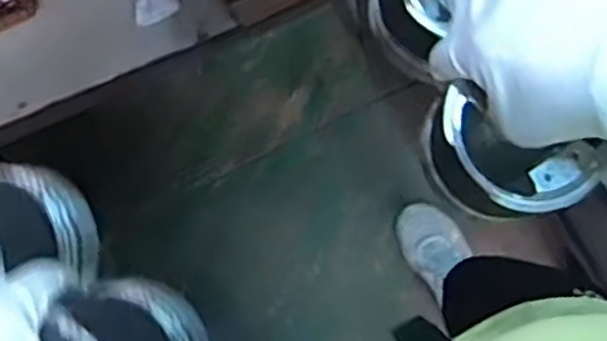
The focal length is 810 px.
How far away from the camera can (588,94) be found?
1.281ft

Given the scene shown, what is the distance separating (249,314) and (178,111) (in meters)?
0.382

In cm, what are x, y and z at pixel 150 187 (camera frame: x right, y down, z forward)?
(-26.7, 2.9, 149.4)

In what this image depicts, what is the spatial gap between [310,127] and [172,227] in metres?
0.302

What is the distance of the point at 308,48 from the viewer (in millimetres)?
1456

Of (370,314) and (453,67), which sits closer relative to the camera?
(453,67)

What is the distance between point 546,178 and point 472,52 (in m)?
0.088

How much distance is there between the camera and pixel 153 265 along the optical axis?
149.1cm

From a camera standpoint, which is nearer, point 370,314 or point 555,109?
point 555,109

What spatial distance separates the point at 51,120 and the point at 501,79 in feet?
2.974

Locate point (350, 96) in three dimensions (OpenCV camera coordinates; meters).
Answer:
(0.086, -0.133, 1.449)

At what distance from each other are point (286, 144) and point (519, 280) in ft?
2.251

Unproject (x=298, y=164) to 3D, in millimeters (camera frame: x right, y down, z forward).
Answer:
(-5, -11, 1483)

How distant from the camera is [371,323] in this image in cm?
141.8

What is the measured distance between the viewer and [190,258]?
58.91 inches

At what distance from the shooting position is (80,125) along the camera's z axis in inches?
57.06

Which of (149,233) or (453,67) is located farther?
(149,233)

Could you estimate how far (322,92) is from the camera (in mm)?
1466

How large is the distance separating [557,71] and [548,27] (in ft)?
0.084

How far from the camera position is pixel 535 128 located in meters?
0.420

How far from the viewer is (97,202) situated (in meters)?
1.484
